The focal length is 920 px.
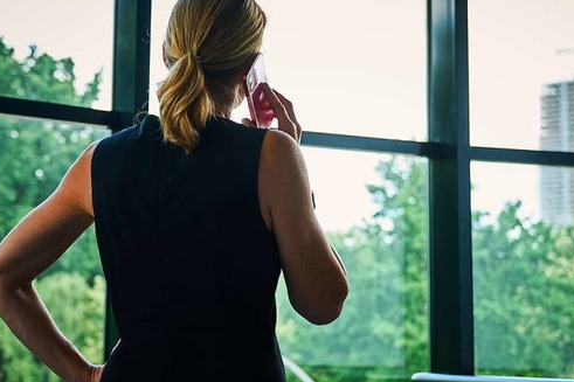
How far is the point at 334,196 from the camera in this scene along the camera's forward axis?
9.79 ft

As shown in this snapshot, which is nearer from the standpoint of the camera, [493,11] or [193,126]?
[193,126]

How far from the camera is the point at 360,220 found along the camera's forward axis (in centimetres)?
301

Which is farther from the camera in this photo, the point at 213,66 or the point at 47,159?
the point at 47,159

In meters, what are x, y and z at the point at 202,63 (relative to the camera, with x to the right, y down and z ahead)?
(-0.12, -0.18, 1.29)

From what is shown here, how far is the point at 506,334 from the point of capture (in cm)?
311

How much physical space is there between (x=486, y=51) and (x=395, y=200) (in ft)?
2.09

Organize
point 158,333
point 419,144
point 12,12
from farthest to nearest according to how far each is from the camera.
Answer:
point 419,144, point 12,12, point 158,333

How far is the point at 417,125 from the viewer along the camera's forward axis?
10.2ft

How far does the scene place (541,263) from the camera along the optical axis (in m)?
3.17

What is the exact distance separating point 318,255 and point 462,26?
2.00 metres

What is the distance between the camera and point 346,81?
3045 mm

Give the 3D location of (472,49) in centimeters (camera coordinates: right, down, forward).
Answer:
(65, -49, 318)

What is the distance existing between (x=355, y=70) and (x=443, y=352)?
982mm

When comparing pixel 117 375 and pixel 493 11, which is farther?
pixel 493 11

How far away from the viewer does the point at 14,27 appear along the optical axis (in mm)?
2562

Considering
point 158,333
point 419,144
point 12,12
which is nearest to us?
point 158,333

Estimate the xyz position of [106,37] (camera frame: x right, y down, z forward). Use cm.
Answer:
(-52, -44, 267)

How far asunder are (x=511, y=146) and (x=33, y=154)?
1.60 metres

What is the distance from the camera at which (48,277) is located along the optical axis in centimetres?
260

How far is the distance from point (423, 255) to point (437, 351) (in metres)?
0.32

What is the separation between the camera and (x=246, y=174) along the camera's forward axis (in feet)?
4.03

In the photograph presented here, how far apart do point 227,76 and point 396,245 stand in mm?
1832
